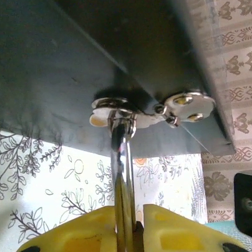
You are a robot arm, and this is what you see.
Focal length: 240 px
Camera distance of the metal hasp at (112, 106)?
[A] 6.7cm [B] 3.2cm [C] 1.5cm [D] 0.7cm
[A]
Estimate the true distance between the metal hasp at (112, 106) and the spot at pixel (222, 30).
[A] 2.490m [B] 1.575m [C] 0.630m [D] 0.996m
[C]
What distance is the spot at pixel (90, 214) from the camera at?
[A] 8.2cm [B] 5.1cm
[A]
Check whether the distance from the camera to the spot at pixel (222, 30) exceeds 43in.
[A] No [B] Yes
[A]
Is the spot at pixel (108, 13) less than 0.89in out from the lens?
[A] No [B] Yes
[A]
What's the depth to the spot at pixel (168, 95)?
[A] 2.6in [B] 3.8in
[A]
